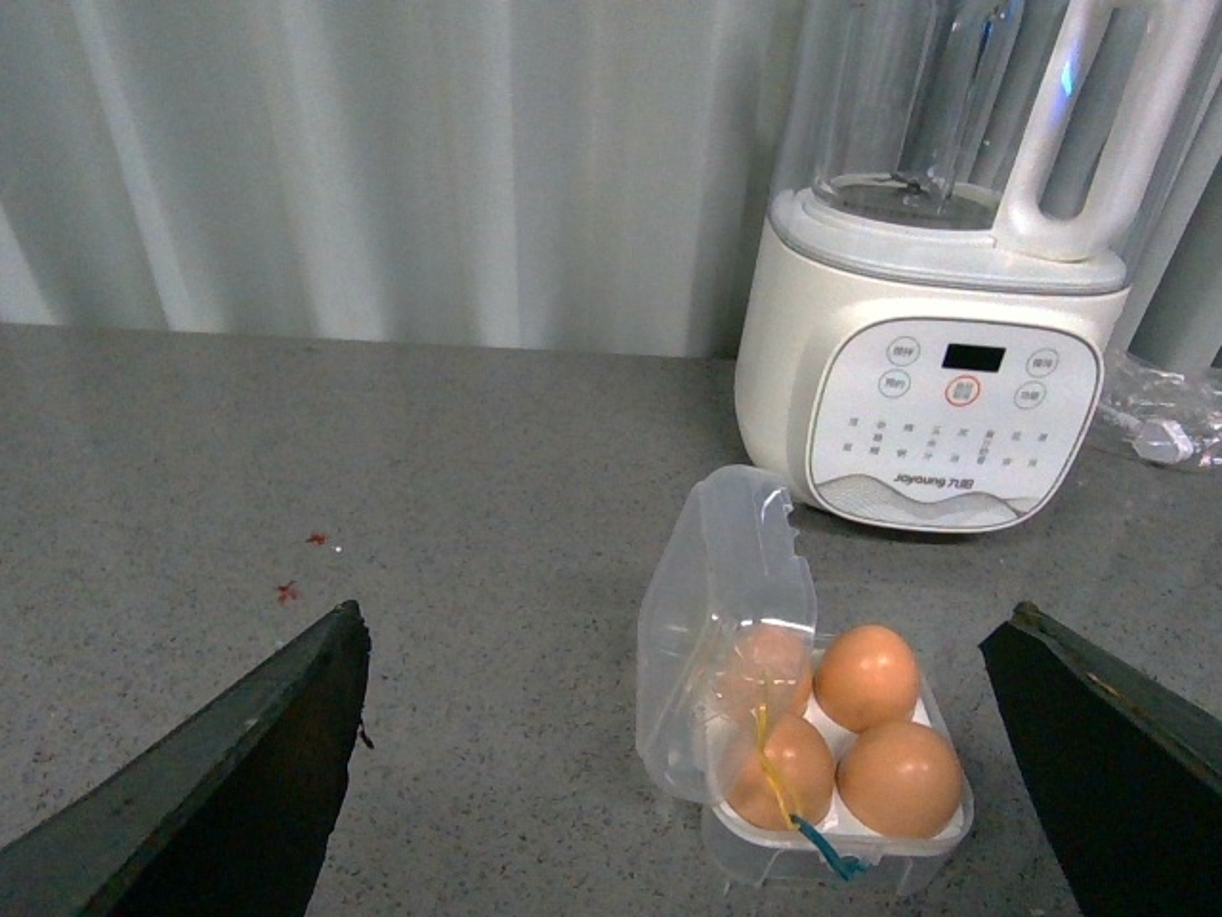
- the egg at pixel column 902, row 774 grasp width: 4.4 centimetres
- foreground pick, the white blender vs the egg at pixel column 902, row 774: the egg
